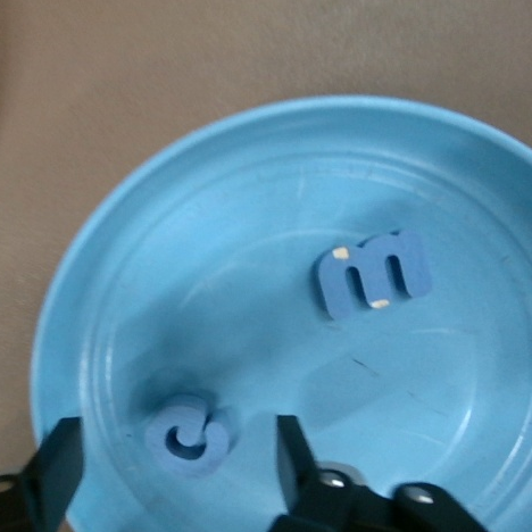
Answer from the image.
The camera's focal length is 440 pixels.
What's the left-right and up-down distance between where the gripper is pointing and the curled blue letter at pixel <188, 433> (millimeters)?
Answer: Right 4 mm and down 1 mm
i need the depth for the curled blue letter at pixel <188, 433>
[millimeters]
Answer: 165 mm
